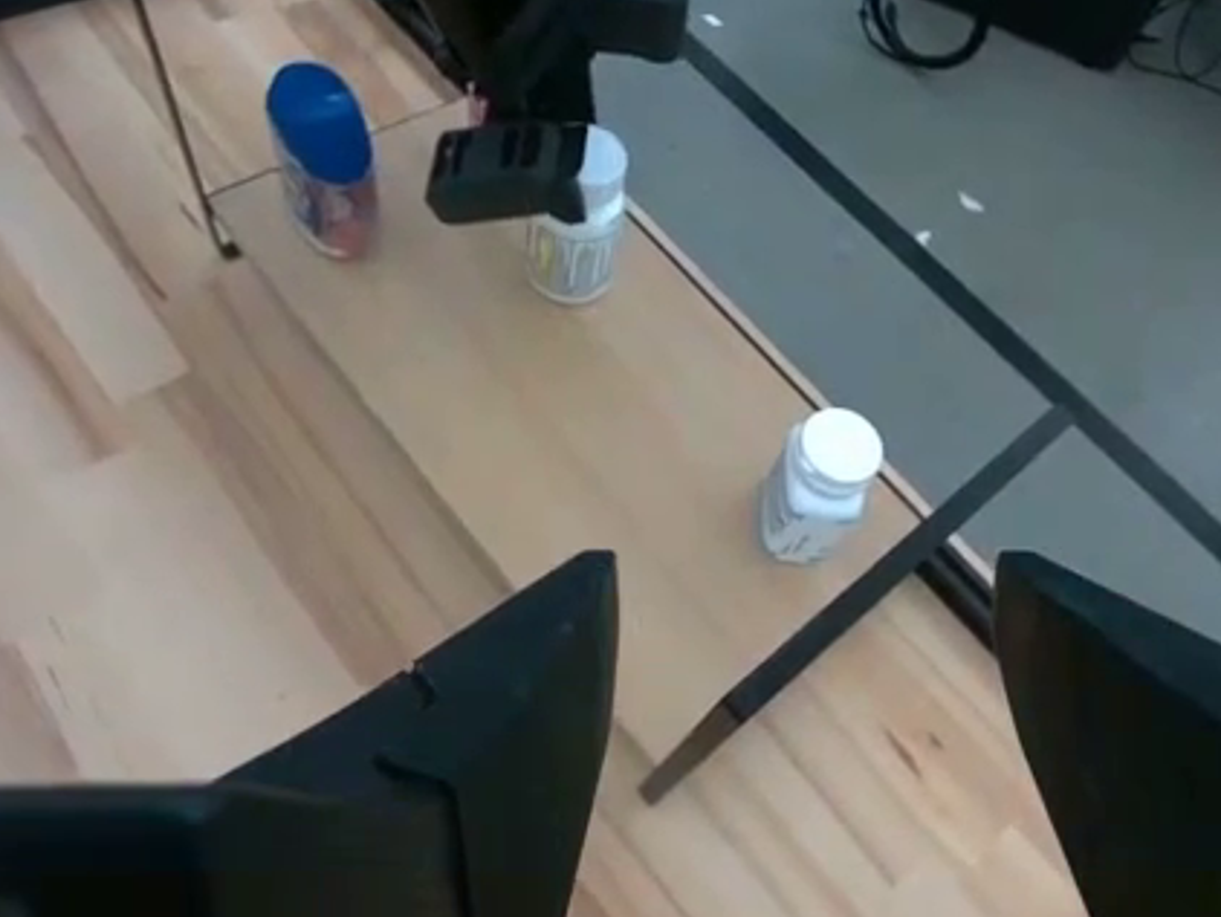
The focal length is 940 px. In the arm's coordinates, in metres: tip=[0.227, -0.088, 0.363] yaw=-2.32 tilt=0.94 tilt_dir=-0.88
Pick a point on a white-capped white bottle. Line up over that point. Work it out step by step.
White-capped white bottle: pixel (814, 493)
Going straight down, the gripper lands at: (591, 913)
Gap right in the picture ≈ 0.080 m
Gap up in the picture ≈ 0.165 m
Picture right, in the arm's axes = (cos(yaw), sin(yaw)) = (cos(-2.32), sin(-2.32)) = (-0.681, -0.732)
Picture up, in the arm's axes = (-sin(yaw), cos(yaw)) = (0.732, -0.681)
Move = gap right * picture right + gap up * picture up = 0.080 * (-0.681, -0.732) + 0.165 * (0.732, -0.681) = (0.066, -0.171) m
Goal = tip + move = (0.227, -0.088) + (0.066, -0.171) = (0.293, -0.259) m
Distance to move = sqrt(0.066^2 + (-0.171)^2) = 0.183 m
Lined up before the move (within 0.02 m)? 0.183 >= 0.02, so no
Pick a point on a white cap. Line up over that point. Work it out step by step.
White cap: pixel (609, 169)
Going straight down, the gripper lands at: (591, 913)
Gap right in the picture ≈ -0.029 m
Gap up in the picture ≈ 0.319 m
Picture right, in the arm's axes = (cos(yaw), sin(yaw)) = (cos(-2.32), sin(-2.32)) = (-0.681, -0.732)
Picture up, in the arm's axes = (-sin(yaw), cos(yaw)) = (0.732, -0.681)
Move = gap right * picture right + gap up * picture up = -0.029 * (-0.681, -0.732) + 0.319 * (0.732, -0.681) = (0.253, -0.196) m
Goal = tip + move = (0.227, -0.088) + (0.253, -0.196) = (0.480, -0.284) m
Distance to move = sqrt(0.253^2 + (-0.196)^2) = 0.320 m
Lined up before the move (within 0.02 m)? 0.320 >= 0.02, so no
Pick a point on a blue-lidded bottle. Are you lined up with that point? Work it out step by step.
Blue-lidded bottle: pixel (313, 114)
Going straight down, the gripper lands at: (591, 913)
Gap right in the picture ≈ -0.170 m
Gap up in the picture ≈ 0.324 m
Picture right, in the arm's axes = (cos(yaw), sin(yaw)) = (cos(-2.32), sin(-2.32)) = (-0.681, -0.732)
Picture up, in the arm's axes = (-sin(yaw), cos(yaw)) = (0.732, -0.681)
Move = gap right * picture right + gap up * picture up = -0.170 * (-0.681, -0.732) + 0.324 * (0.732, -0.681) = (0.353, -0.096) m
Goal = tip + move = (0.227, -0.088) + (0.353, -0.096) = (0.580, -0.184) m
Distance to move = sqrt(0.353^2 + (-0.096)^2) = 0.366 m
Lined up (within 0.02 m)? 0.366 >= 0.02, so no
